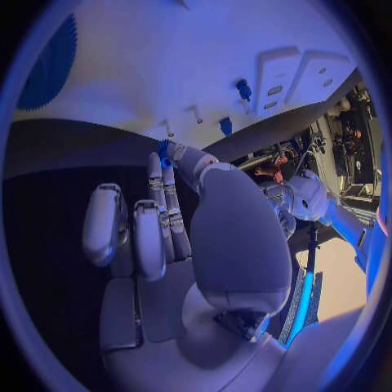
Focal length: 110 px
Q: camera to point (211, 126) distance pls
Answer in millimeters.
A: That's 187 mm.
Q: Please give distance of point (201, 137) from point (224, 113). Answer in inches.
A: 2.7 in
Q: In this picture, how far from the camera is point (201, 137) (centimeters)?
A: 21.5 cm, roughly.
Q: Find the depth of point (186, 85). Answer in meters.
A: 0.089 m.
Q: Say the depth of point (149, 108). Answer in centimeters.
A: The camera is 10.1 cm from point (149, 108).
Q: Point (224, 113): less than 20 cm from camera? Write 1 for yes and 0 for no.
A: 1
